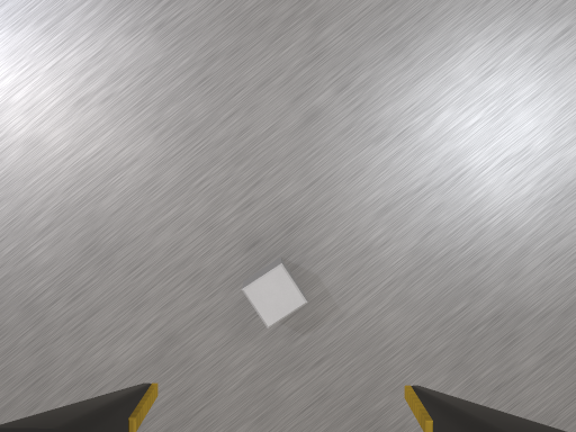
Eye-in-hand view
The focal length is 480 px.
The photo places the block at column 273, row 293 at a depth of 30.5 centimeters.
From where the picture was taken, the surface at column 280, row 55 is about 32.8 centimeters away.
From where the picture was taken, the surface at column 14, row 138 is about 32.4 centimeters away.
The camera sees the surface at column 506, row 279 at a depth of 34.2 centimeters.
The real-world distance between the block at column 273, row 293 and the surface at column 14, row 138 is approximately 20.4 centimeters.
The range from the camera to the surface at column 541, row 223 is 34.1 centimeters.
The surface at column 511, row 412 has a depth from the camera of 34.8 centimeters.
